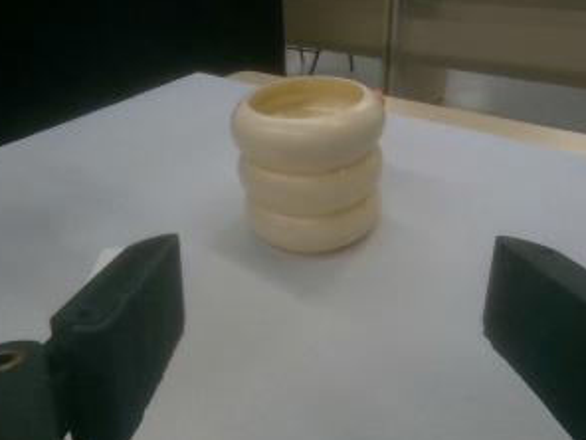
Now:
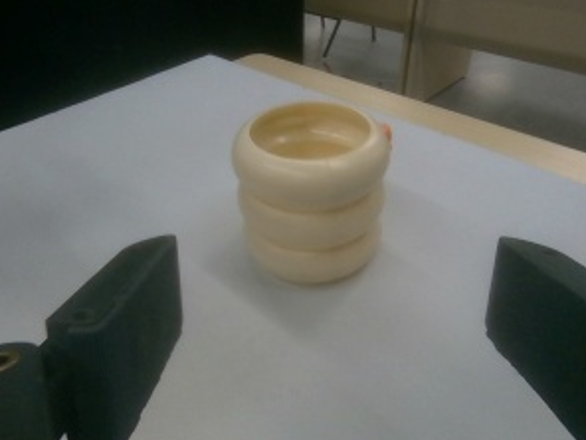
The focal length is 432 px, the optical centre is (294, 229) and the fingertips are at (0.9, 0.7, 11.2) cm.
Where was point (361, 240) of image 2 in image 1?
[362, 205]
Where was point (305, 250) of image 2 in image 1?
[308, 216]
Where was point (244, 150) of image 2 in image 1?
[243, 119]
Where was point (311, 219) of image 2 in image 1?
[312, 181]
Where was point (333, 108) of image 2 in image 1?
[327, 82]
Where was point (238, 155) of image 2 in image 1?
[237, 124]
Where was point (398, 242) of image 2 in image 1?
[400, 213]
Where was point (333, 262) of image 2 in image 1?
[336, 228]
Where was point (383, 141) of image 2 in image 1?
[378, 105]
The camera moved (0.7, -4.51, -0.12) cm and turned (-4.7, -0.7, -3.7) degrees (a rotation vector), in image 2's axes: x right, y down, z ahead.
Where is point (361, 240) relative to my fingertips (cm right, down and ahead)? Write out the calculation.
Same point in image 1: (362, 205)
Lens distortion: small
Without the rotation = (362, 205) rotated by (4.7, 0.7, 3.7) degrees = (371, 174)
Disparity in y = 174 - 240 = -66 px
Pixels from centre = 174 - 229 = -55 px
Depth = (focal length · move down - pixels from centre · move ahead) / disparity = (432 · (-4.51) - (-55) · (-0.12)) / (-66) = (-1948.32 - 6.6) / (-66) = -1954.92 / (-66) = 29.6 cm
Right of the camera = (x - centre x) · depth / focal length = (361 - 294) · 29.6 / 432 = 4.6 cm
Down from the camera = (y - centre y) · depth / focal length = (240 - 229) · 29.6 / 432 = 0.8 cm
Offset = (right, down, depth) - fingertips = (4.6, 0.8, 29.6) - (0.9, 0.7, 11.2) = (3.7, 0.1, 18.4) cm
Would closing now pinch that exact spot? no
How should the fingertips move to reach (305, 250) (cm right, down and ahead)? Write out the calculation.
Same point in image 1: (308, 216)
Lens distortion: small
Without the rotation = (308, 216) rotated by (4.7, 0.7, 3.7) degrees = (315, 181)
Disparity in y = 181 - 250 = -69 px
Pixels from centre = 181 - 229 = -48 px
Depth = (focal length · move down - pixels from centre · move ahead) / disparity = (432 · (-4.51) - (-48) · (-0.12)) / (-69) = (-1948.32 - 5.76) / (-69) = -1954.08 / (-69) = 28.3 cm
Right of the camera = (x - centre x) · depth / focal length = (305 - 294) · 28.3 / 432 = 0.7 cm
Down from the camera = (y - centre y) · depth / focal length = (250 - 229) · 28.3 / 432 = 1.4 cm
Offset = (right, down, depth) - fingertips = (0.7, 1.4, 28.3) - (0.9, 0.7, 11.2) = (-0.2, 0.7, 17.1) cm
Would closing now pinch that exact spot? no
